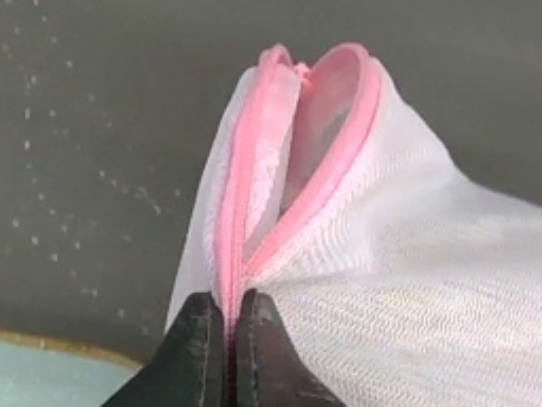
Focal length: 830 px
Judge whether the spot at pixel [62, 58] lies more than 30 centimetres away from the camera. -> yes
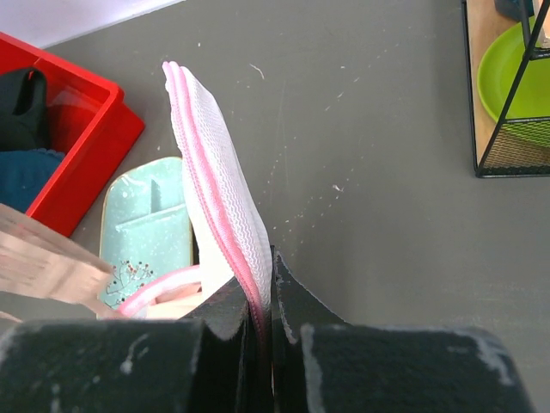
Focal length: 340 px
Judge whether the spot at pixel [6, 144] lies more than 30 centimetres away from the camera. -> yes
